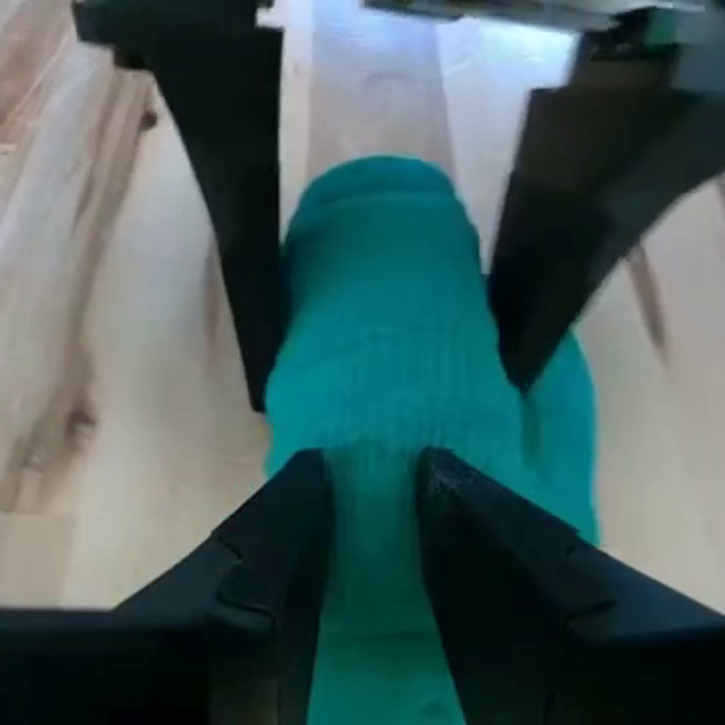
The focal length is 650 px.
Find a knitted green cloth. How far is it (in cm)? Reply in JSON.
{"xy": [387, 385], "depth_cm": 10.6}
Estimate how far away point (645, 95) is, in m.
0.11
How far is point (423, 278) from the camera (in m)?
0.12
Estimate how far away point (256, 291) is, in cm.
11.7
